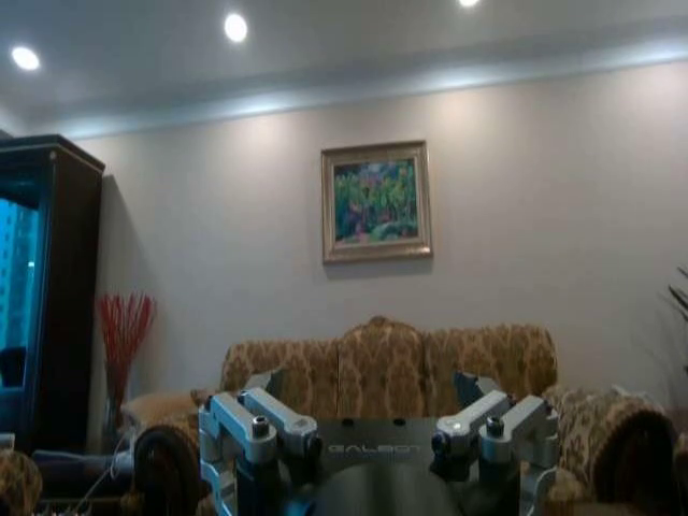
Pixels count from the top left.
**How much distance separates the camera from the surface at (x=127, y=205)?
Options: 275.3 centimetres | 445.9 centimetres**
275.3 centimetres

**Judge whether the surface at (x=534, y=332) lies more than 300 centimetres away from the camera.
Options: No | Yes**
No

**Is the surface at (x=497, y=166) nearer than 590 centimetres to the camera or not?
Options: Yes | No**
Yes

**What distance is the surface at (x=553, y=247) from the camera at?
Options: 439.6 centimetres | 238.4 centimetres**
238.4 centimetres

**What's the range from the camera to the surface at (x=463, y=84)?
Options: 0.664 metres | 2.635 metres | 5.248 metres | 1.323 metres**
2.635 metres

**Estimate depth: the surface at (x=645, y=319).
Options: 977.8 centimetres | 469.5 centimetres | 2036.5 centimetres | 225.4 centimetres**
225.4 centimetres

